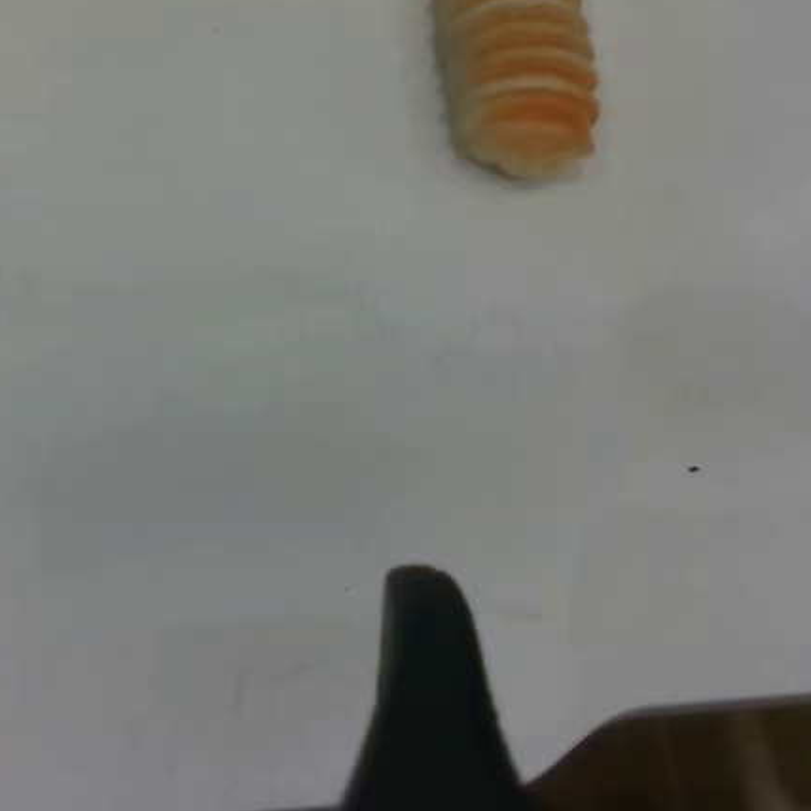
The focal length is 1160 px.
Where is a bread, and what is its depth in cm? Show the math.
Position in the image: (512, 35)
Opposite edges: (440, 55), (588, 34)
Span in pixels = √((588 − 440)² + (55 − 34)²) = 149 px
True span ≈ 6.5 cm
Depth = focal length × true span ÷ span in pixels = 1160 × 6.5 ÷ 149 = 50.6 cm
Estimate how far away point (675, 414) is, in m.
0.47
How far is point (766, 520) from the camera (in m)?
0.45
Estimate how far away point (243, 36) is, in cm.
55.9
